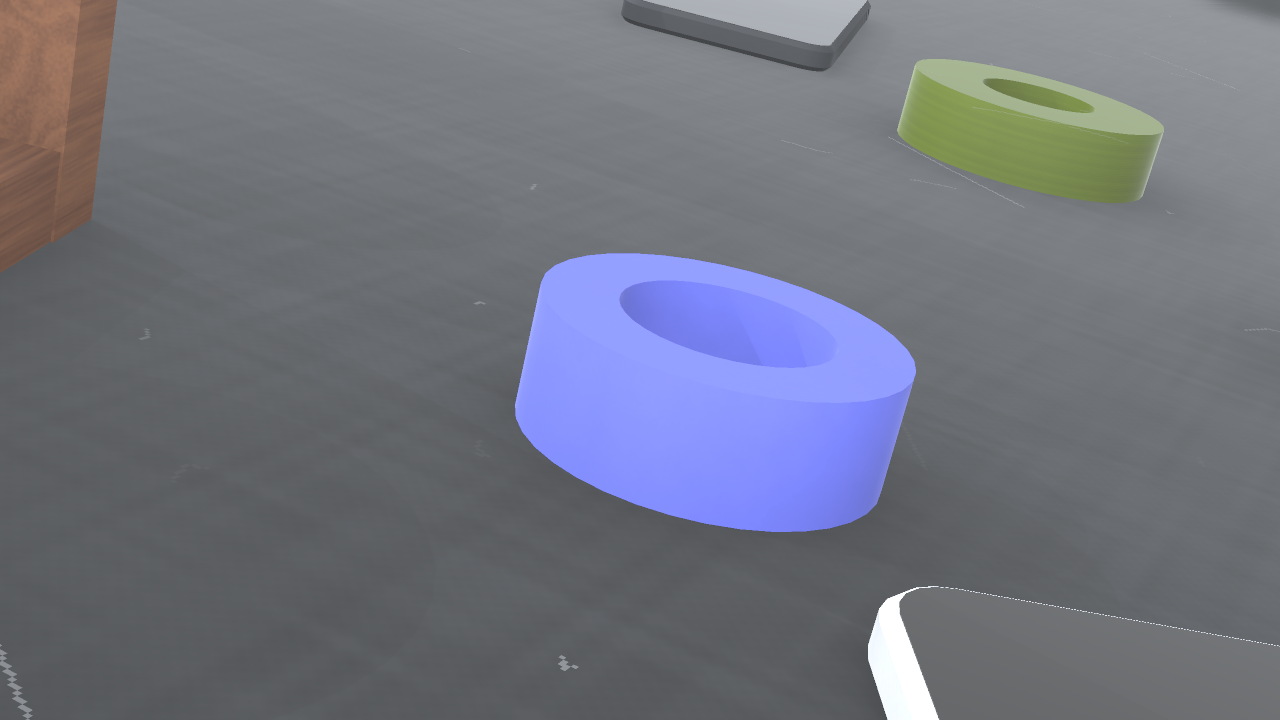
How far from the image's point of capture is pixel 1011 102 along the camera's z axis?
0.481 metres

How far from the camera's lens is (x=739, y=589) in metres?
0.222

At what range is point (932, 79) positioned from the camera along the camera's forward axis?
48.7cm

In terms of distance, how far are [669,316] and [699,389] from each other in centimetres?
4.1

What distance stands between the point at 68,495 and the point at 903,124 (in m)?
0.335

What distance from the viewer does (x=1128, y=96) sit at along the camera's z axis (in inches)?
26.11

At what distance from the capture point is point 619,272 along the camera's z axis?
0.877 ft

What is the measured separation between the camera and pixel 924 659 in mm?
198

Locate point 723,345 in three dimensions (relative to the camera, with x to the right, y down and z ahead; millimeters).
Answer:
(13, -2, 275)

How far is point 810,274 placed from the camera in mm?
357

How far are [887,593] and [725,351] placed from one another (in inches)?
2.27

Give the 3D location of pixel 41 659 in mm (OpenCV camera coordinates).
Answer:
(-58, 29, 176)

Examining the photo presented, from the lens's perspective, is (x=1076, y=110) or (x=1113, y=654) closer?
(x=1113, y=654)

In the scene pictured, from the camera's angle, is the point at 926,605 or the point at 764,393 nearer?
the point at 926,605

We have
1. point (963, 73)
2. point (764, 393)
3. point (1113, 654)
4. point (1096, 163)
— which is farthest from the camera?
point (963, 73)

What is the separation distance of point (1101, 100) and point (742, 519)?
318 mm

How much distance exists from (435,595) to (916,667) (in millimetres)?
54

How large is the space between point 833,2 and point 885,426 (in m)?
0.441

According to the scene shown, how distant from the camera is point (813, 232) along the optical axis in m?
0.387

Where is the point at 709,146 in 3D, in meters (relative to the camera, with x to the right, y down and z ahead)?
(0.017, -0.052, 0.441)

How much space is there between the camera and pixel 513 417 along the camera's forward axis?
25.7 cm

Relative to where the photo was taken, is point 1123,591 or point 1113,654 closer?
point 1113,654

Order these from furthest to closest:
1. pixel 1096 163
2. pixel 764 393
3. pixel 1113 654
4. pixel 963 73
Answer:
1. pixel 963 73
2. pixel 1096 163
3. pixel 764 393
4. pixel 1113 654
